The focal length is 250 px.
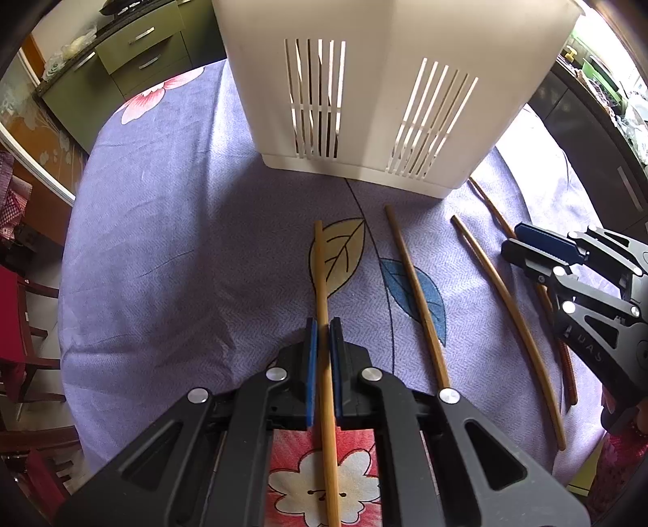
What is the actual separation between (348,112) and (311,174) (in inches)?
2.38

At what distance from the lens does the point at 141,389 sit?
114mm

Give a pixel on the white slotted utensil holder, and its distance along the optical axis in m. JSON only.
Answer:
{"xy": [364, 101], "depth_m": 0.092}

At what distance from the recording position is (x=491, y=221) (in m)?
0.150

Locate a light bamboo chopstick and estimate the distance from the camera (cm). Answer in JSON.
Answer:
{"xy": [322, 276], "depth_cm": 13.6}

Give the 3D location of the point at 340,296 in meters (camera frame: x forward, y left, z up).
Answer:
(0.135, -0.010, -0.016)

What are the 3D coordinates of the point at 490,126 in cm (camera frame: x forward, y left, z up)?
(8.3, -7.8, 6.5)

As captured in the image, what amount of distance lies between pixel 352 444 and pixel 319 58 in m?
0.184

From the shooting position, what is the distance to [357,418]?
6.7 cm

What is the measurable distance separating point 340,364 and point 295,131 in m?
0.116

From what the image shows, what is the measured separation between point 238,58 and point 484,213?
180 millimetres

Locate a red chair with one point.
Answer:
(17,316)

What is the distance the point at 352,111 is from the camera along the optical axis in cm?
9.9

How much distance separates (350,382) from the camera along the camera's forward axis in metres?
0.079

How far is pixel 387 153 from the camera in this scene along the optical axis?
123mm

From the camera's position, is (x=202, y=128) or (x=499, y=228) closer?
(x=499, y=228)

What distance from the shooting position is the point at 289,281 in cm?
13.6

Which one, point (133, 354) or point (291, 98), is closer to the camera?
point (291, 98)

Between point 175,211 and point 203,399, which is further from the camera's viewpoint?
point 175,211

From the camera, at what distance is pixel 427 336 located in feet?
0.416
